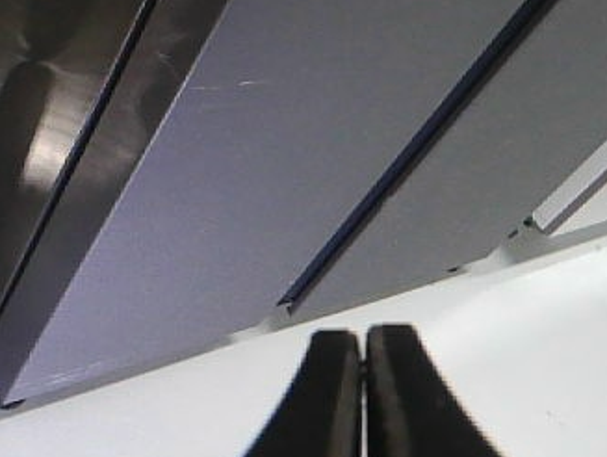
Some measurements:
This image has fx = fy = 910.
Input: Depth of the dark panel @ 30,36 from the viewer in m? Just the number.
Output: 0.79
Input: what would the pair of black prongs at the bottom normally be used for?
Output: grabbing and holding things
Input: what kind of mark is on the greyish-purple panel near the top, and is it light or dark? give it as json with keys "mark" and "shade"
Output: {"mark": "scratch", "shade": "light"}
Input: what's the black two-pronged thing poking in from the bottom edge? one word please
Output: gripper
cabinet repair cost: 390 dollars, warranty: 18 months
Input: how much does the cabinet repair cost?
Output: the cabinet repair costs 390 dollars.
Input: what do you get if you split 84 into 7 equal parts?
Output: 12 in each part
